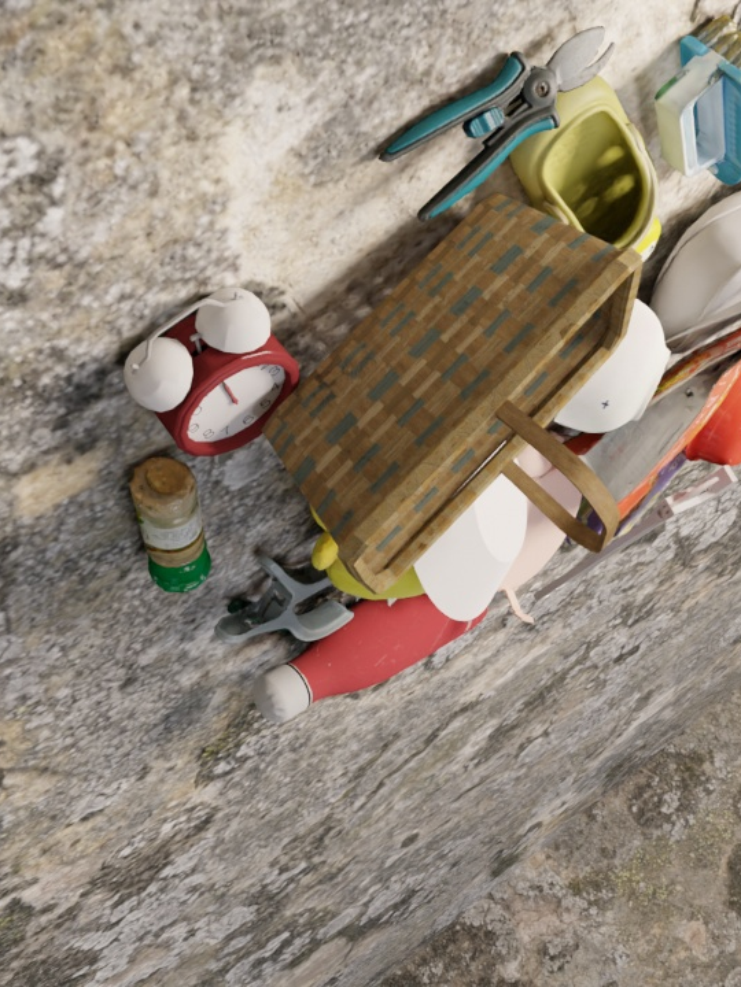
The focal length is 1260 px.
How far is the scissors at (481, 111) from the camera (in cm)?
70.2
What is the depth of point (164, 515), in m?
0.79
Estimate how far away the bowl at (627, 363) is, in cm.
97.2
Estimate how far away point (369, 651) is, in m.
1.07
